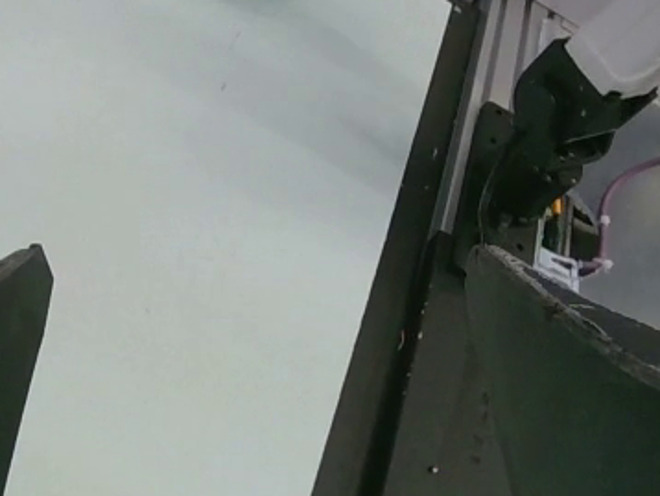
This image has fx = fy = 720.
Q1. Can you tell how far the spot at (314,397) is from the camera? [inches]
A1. Roughly 18.5in

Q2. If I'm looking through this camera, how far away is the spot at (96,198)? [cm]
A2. Roughly 46.3cm

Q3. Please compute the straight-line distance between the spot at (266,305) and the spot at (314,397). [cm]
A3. Roughly 6.7cm

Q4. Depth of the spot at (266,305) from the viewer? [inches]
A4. Roughly 19.1in

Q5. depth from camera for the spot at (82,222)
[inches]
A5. Roughly 17.8in

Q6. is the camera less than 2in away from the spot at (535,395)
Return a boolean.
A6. False

